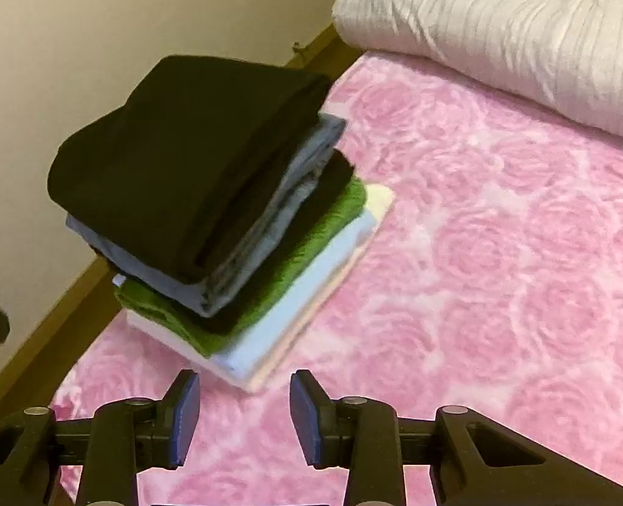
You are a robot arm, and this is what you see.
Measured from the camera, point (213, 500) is 16 in away.
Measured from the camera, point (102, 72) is 50 in away.
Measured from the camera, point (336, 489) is 16 in away.
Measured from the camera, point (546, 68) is 24 in away.
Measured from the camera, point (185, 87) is 18 in away.
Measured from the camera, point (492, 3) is 26 in away.
